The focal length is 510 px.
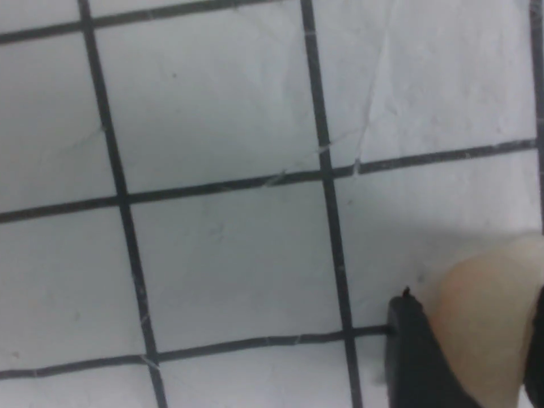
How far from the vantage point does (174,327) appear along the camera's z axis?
0.437 ft

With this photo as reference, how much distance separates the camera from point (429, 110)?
121mm

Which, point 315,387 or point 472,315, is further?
point 315,387

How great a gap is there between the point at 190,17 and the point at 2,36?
0.149 ft

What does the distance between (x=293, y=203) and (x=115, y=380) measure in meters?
0.067

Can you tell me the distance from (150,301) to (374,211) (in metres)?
0.062

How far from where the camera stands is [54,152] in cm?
12.8

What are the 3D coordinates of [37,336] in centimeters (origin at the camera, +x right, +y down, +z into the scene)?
(-6.2, 3.5, 13.6)

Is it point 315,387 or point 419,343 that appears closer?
point 419,343

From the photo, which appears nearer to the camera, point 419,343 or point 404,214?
point 419,343

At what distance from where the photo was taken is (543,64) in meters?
0.118

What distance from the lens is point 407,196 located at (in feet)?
0.409

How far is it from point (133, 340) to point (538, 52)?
12.1 centimetres

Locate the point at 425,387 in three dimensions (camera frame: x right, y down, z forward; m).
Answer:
(0.024, 0.029, 0.081)

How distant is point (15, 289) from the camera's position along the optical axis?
5.27 inches

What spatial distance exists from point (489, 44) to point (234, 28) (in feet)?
0.193

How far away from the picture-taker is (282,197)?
0.126 meters

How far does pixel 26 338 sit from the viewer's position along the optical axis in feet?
0.446

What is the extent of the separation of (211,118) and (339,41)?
3.5 cm

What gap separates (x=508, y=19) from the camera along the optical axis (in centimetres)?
11.7

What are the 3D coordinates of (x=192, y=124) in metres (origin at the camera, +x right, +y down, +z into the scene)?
(-0.019, -0.019, 0.125)
